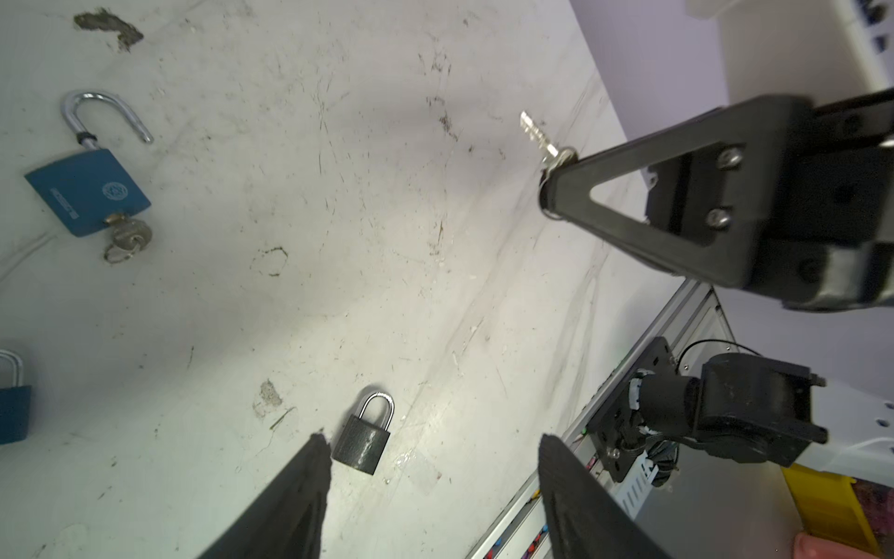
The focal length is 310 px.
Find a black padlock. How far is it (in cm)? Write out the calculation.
Pixel: (358, 451)
Edge pixels: (347, 420), (388, 438)
Size in the image = √((388 - 347)² + (438 - 420)²) = 45 px
Real size ≈ 3.2 cm
Depth = focal length · real size / size in the image = 310 · 3.2 / 45 = 22.0 cm
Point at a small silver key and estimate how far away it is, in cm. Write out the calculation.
Pixel: (132, 234)
Edge pixels: (126, 259), (129, 217)
Size in the image = √((129 - 126)² + (259 - 217)²) = 42 px
Real size ≈ 2.4 cm
Depth = focal length · real size / size in the image = 310 · 2.4 / 42 = 17.7 cm
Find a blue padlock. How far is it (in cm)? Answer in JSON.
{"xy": [85, 185], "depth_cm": 17.3}
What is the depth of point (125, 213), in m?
0.18
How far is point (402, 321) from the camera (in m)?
0.27
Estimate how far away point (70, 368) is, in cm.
16.8
